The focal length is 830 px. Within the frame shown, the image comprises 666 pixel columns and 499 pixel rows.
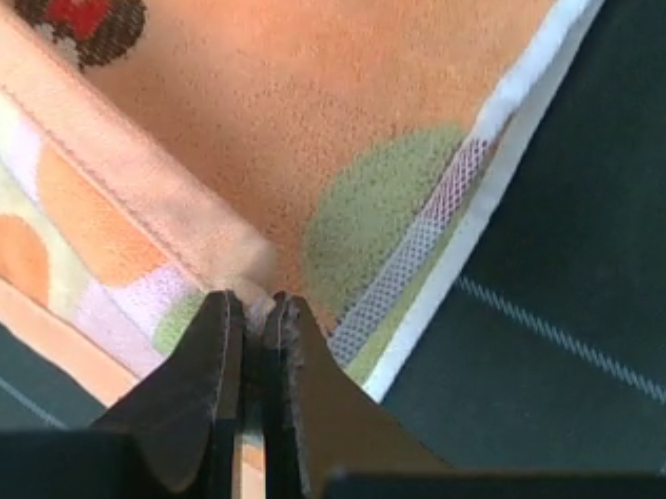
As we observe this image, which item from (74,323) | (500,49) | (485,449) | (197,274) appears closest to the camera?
(197,274)

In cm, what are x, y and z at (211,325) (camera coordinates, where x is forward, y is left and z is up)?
(12.4, 1.8, -1.1)

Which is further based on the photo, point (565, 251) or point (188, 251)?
point (565, 251)

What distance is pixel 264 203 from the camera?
215 mm

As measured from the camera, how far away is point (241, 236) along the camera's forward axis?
163 mm

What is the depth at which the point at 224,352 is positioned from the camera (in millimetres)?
112

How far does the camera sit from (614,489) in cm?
3.5

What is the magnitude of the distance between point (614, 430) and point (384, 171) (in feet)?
0.274

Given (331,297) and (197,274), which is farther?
(331,297)

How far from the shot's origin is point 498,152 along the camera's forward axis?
0.670ft

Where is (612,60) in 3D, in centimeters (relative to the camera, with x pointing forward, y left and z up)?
(19.6, -6.5, 4.4)

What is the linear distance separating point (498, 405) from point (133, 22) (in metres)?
0.142

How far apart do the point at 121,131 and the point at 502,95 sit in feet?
0.295

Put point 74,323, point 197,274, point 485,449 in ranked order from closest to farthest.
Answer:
point 197,274
point 485,449
point 74,323

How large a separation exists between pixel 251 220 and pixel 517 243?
68 mm

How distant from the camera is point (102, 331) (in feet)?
0.810

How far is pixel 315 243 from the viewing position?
0.697 feet

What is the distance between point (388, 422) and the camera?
91 millimetres

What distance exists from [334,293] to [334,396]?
0.380ft

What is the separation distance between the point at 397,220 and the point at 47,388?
0.445 ft

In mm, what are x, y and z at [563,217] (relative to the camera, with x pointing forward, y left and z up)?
(204, -55, 8)

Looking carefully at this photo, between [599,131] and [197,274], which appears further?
[599,131]

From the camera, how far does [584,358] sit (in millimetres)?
206
